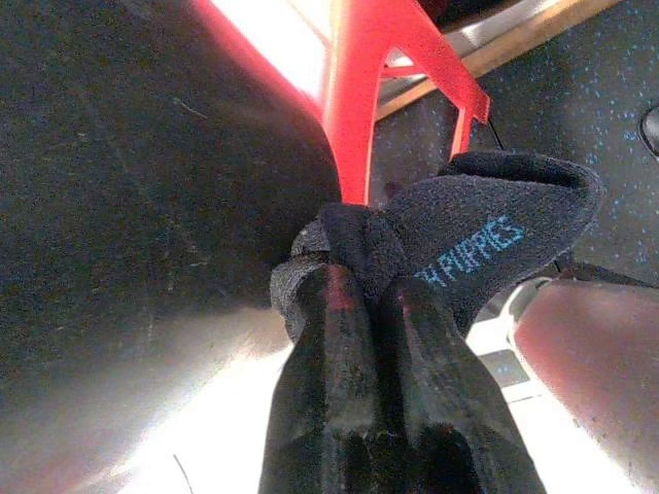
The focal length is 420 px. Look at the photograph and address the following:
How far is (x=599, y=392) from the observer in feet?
0.600

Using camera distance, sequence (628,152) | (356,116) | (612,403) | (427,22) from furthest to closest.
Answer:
(628,152) > (427,22) > (356,116) > (612,403)

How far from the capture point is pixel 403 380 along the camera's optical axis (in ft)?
0.210

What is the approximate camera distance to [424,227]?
113 millimetres

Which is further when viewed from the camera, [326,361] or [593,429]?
[593,429]

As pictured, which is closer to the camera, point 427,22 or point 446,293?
point 446,293

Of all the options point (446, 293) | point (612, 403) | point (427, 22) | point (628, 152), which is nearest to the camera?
point (446, 293)

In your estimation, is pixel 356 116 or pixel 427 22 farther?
pixel 427 22

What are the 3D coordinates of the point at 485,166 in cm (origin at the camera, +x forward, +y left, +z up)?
(12.5, -4.6, 2.5)

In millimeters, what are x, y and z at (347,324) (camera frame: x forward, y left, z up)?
(69, -3, -12)

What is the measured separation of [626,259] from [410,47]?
0.464 meters

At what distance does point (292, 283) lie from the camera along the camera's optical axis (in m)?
0.095

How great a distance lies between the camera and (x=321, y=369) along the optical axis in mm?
61

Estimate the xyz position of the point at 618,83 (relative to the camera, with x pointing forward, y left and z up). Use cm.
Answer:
(57.6, -40.1, 23.3)

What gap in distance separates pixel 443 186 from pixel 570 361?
0.497 ft

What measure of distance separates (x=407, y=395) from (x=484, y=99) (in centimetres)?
61.6

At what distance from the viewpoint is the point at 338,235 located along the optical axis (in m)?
0.105

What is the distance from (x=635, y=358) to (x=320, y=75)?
236mm

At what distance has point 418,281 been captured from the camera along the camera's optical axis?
9.3 cm

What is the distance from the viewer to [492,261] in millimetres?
112

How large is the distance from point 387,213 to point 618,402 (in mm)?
137

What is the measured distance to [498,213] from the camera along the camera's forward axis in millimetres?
112

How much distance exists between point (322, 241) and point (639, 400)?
0.147m
